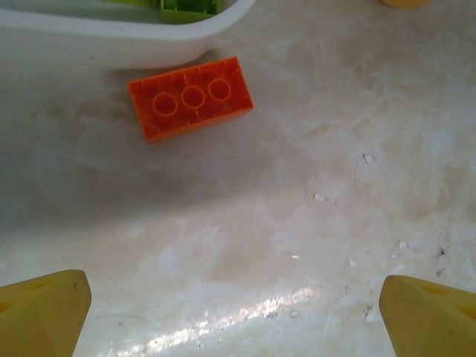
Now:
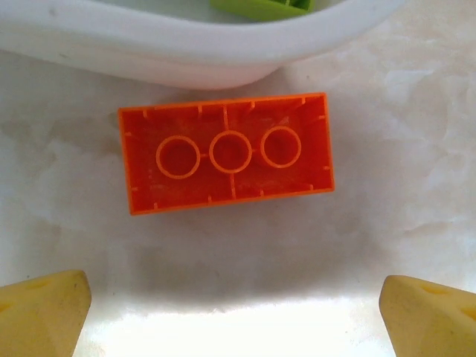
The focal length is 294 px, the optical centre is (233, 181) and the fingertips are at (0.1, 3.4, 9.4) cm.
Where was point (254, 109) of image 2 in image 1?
[200, 72]
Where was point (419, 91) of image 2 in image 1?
[293, 51]
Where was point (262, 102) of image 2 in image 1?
[204, 67]
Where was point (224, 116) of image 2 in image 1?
[184, 79]
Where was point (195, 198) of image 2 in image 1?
[180, 125]
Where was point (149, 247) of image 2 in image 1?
[155, 170]
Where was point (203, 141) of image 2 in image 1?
[176, 94]
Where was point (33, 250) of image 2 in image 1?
[82, 186]
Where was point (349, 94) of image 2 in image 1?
[253, 59]
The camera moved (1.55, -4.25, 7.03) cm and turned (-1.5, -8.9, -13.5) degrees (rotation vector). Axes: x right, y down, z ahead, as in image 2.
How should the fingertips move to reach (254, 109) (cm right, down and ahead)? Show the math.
Match in image 1: (200, 72)
Lens distortion: small
Corrected for the turn = (200, 72) rotated by (1.5, 8.9, 13.5) degrees = (273, 64)
Parallax in y = 64 − 109 = -45 px
Pixels from centre = 64 − 181 = -117 px
Depth = (focal length × move down − pixels from centre × move ahead) ÷ parallax = (294 × (-4.25) − (-117) × 7.03) ÷ (-45) = (-1249.5 − (-822.51)) ÷ (-45) = -426.99 ÷ (-45) = 9.5 cm
Right of the camera = (x − centre x) × depth ÷ focal length = (254 − 233) × 9.5 ÷ 294 = 0.7 cm
Down from the camera = (y − centre y) × depth ÷ focal length = (109 − 181) × 9.5 ÷ 294 = -2.3 cm
From the fingertips = (right, down, depth) − fingertips = (0.7, -2.3, 9.5) − (0.1, 3.4, 9.4) = (0.6, -5.7, 0.1) cm
Between the fingers? no
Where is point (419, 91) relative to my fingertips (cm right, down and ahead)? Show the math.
Match in image 1: (293, 51)
Lens distortion: small
Corrected for the turn = (293, 51) rotated by (1.5, 8.9, 13.5) degrees = (375, 59)
Parallax in x = 375 − 419 = -44 px
Pixels from centre = 375 − 233 = 142 px
Depth = (focal length × move right − pixels from centre × move ahead) ÷ parallax = (294 × 1.55 − 142 × 7.03) ÷ (-44) = (455.7 − 998.26) ÷ (-44) = -542.56 ÷ (-44) = 12.3 cm
Right of the camera = (x − centre x) × depth ÷ focal length = (419 − 233) × 12.3 ÷ 294 = 7.8 cm
Down from the camera = (y − centre y) × depth ÷ focal length = (91 − 181) × 12.3 ÷ 294 = -3.8 cm
From the fingertips = (right, down, depth) − fingertips = (7.8, -3.8, 12.3) − (0.1, 3.4, 9.4) = (7.7, -7.2, 2.9) cm
Between the fingers? no
